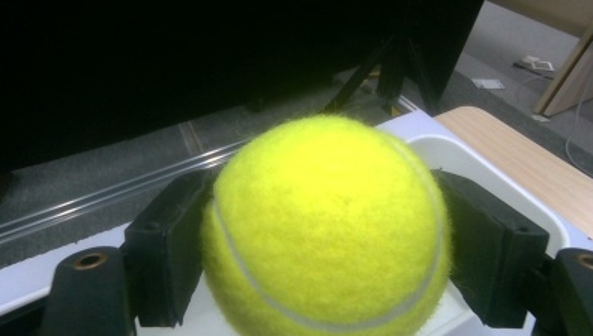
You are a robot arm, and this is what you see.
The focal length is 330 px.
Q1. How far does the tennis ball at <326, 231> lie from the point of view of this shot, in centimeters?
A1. 7.3

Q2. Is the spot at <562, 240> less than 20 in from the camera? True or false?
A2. True.

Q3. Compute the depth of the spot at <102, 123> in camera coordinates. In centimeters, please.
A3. 106.7

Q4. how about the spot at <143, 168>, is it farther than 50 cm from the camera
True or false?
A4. True.

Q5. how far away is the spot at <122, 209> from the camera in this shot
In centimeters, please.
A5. 109.9

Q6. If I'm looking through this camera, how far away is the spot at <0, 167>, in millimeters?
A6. 1010

